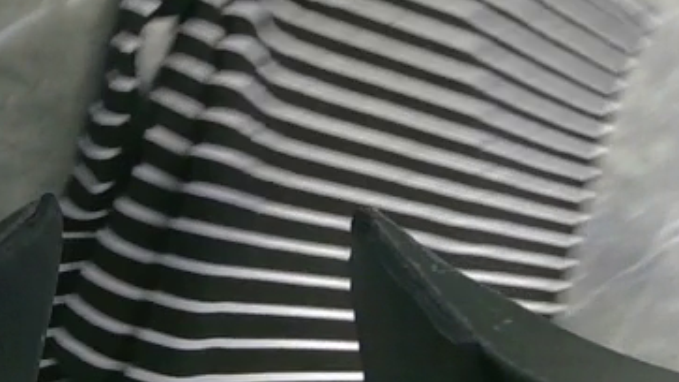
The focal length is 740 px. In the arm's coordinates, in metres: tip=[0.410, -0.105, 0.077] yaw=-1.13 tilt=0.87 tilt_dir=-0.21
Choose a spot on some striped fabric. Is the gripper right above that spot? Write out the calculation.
Striped fabric: pixel (382, 49)
Going straight down, the gripper lands at: (85, 158)
Gap right in the picture ≈ 0.106 m
Gap up in the picture ≈ 0.024 m
Picture right, in the arm's axes = (cos(yaw), sin(yaw)) = (cos(-1.13), sin(-1.13)) = (0.427, -0.904)
Picture up, in the arm's axes = (-sin(yaw), cos(yaw)) = (0.904, 0.427)
Move = gap right × picture right + gap up × picture up = 0.106 × (0.427, -0.904) + 0.024 × (0.904, 0.427) = (0.067, -0.086) m
Target = tip + move = (0.410, -0.105) + (0.067, -0.086) = (0.477, -0.191) m
Length of the move = √(0.067² + (-0.086)²) = 0.109 m
Lined up (within 0.02 m)? 0.109 ≥ 0.02, so no
